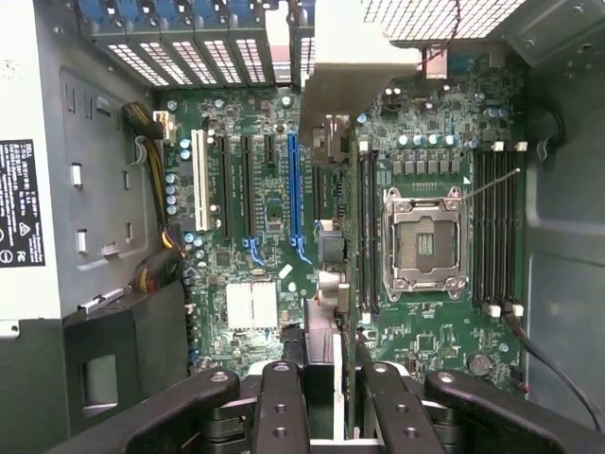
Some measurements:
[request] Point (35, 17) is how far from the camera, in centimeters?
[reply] 18.3 cm
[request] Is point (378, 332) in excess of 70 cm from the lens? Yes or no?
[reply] no
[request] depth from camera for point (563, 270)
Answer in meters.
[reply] 0.289 m
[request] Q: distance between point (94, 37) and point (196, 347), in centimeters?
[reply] 25.5 cm
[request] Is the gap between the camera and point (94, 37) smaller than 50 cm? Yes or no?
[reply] yes
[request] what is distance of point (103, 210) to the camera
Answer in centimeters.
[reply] 24.0 cm
